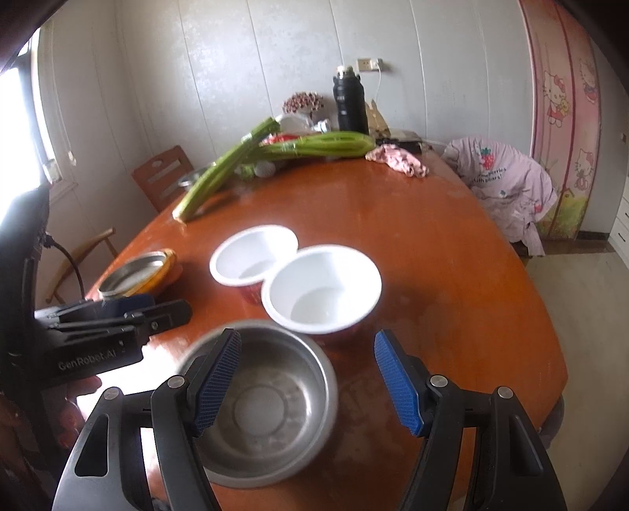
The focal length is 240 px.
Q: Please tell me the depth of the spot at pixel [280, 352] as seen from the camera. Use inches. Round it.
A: 8
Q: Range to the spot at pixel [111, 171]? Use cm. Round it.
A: 92
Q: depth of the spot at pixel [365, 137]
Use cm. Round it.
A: 62
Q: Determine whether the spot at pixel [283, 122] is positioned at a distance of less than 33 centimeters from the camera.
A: No.
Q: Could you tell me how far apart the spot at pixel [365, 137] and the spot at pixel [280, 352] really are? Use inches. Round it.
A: 26
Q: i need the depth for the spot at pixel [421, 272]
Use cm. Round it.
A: 28
